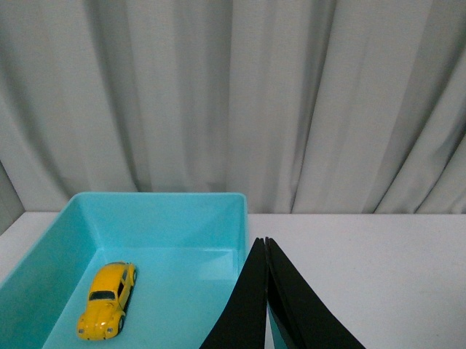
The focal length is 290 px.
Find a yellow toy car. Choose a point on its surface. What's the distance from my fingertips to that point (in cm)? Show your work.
Where the fingertips would meet: pixel (258, 239), depth ≈ 10.2 cm
Yellow toy car: pixel (108, 300), depth ≈ 34.0 cm
Forward = object depth - fingertip depth = 34.0 - 10.2 = 23.8 cm
Right of the fingertips ≈ -15.6 cm
Down from the fingertips ≈ 12.2 cm
Distance = √(forward² + right² + down²) = √(23.8² + (-15.6)² + 12.2²) = 31.0 cm
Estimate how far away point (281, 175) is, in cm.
48.5
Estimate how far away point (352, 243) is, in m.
0.48
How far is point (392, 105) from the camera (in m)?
0.41
